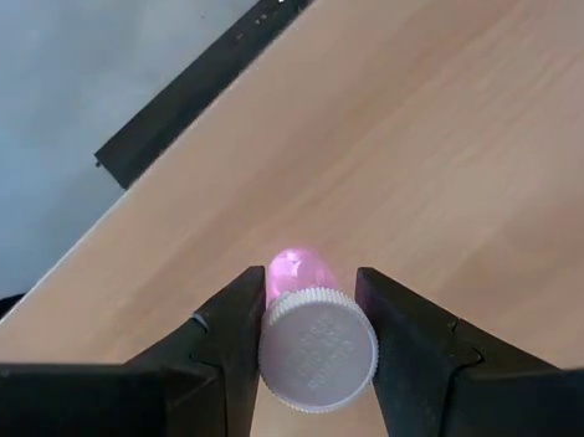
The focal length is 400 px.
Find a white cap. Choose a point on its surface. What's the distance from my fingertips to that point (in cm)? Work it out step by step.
Where the fingertips would meet: at (318, 287), depth: about 11.0 cm
White cap: at (318, 343), depth: about 8.4 cm
Forward = object depth - fingertip depth = 8.4 - 11.0 = -2.6 cm
Right of the fingertips: about -0.2 cm
Down from the fingertips: about 0.7 cm
Straight-line distance = sqrt(forward^2 + right^2 + down^2) = sqrt((-2.6)^2 + (-0.2)^2 + 0.7^2) = 2.7 cm
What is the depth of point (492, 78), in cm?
15.5
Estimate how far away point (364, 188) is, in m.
0.158
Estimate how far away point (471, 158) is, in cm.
15.5
